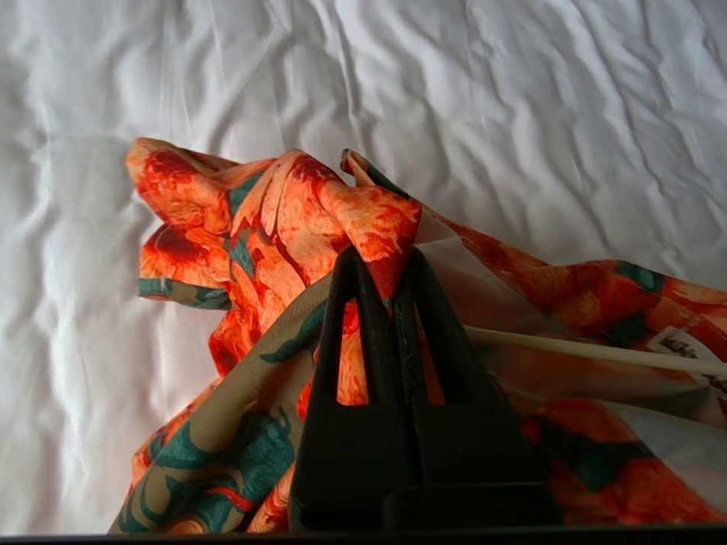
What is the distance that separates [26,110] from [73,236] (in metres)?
0.100

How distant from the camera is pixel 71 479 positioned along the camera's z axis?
11.71 inches

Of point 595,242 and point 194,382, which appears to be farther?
point 595,242

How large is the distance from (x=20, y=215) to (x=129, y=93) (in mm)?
119

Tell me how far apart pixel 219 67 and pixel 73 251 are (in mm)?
180

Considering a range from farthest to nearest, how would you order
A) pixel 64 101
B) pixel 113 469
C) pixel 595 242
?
pixel 595 242, pixel 64 101, pixel 113 469

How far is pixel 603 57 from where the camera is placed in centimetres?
48.2

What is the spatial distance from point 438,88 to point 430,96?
0.035 feet

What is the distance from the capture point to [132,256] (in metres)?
0.341

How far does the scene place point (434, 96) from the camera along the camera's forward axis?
1.403 ft

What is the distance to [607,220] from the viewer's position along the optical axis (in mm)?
446

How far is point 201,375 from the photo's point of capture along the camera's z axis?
331 mm

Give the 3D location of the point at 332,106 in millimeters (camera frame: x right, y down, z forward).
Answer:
(-27, -135, 402)

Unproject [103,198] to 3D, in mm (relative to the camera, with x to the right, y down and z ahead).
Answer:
(-189, -53, 345)

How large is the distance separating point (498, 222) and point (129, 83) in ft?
1.025

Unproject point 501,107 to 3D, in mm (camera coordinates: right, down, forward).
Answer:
(120, -145, 440)

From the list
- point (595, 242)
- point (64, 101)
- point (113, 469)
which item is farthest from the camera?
point (595, 242)

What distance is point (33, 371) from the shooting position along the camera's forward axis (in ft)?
1.000

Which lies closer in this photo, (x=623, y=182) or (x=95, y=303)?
(x=95, y=303)

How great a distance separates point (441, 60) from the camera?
43.4 centimetres

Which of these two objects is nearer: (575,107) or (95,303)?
(95,303)

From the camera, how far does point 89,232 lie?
0.337 m

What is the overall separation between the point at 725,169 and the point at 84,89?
0.571m
